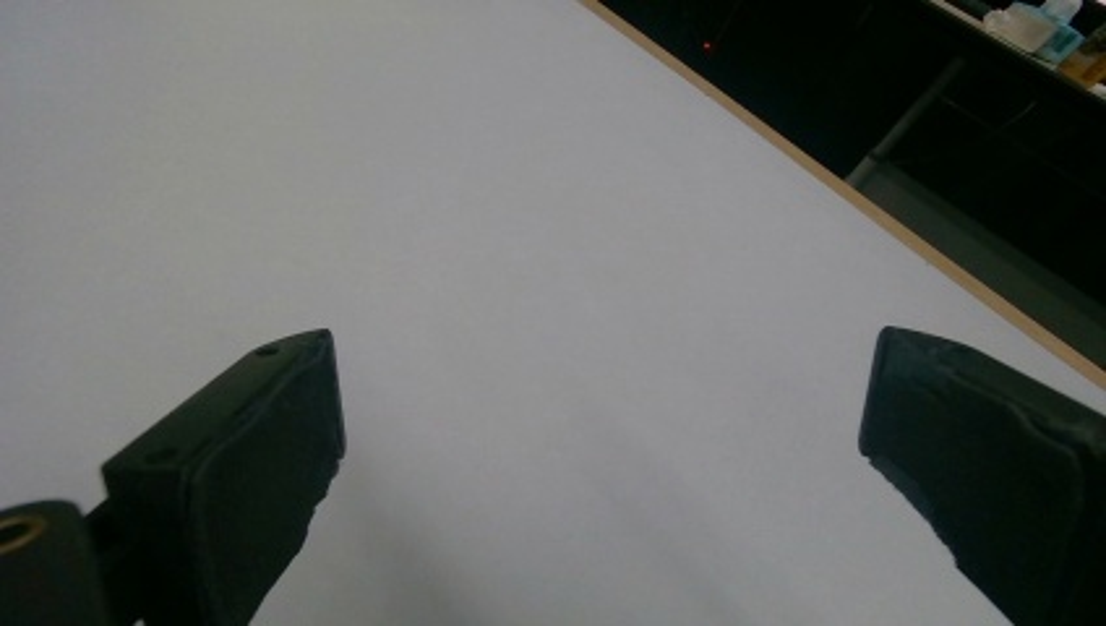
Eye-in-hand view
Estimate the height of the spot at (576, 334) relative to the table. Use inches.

0.0

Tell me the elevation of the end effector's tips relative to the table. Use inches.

2.5

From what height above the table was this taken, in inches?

5.4

